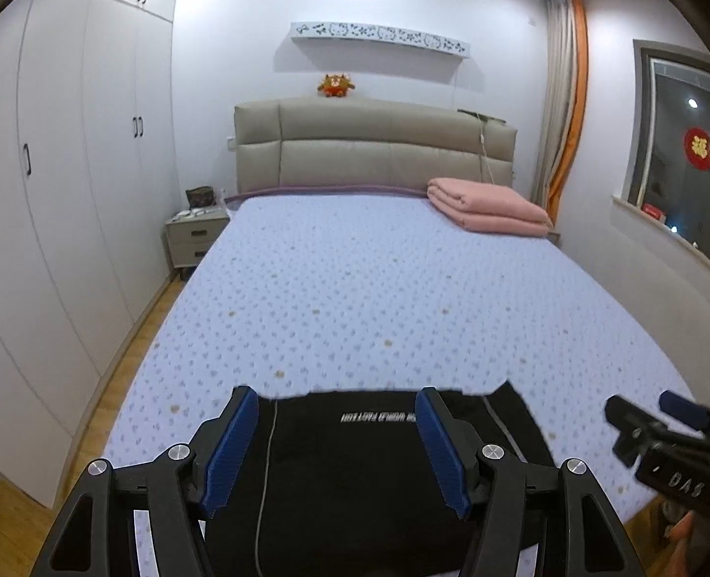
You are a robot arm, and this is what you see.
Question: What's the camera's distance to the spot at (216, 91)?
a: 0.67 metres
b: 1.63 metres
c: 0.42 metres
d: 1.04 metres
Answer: b

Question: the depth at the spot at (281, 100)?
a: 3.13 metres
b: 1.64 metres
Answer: b

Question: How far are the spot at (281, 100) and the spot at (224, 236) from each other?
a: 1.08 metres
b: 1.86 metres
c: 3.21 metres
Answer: a

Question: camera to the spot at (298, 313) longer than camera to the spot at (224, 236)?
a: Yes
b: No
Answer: b

